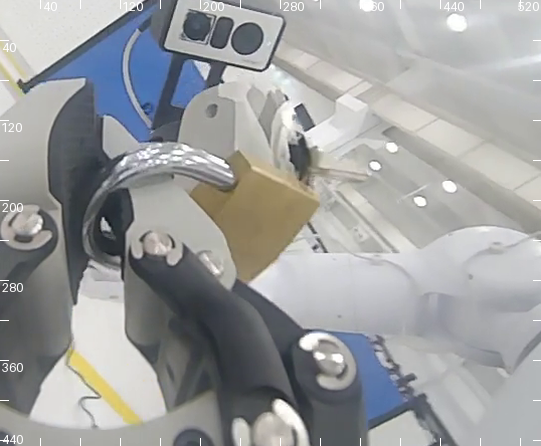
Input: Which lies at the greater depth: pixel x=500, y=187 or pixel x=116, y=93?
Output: Pixel x=500, y=187
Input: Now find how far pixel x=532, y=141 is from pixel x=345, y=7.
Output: 9.3 feet
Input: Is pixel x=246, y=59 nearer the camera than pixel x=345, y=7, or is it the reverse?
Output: Pixel x=246, y=59
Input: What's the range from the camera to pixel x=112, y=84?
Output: 10.1 feet
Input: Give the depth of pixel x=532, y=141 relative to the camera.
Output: 20.9 feet
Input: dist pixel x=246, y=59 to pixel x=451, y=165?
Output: 23.4 feet
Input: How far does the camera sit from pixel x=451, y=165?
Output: 23.0 feet
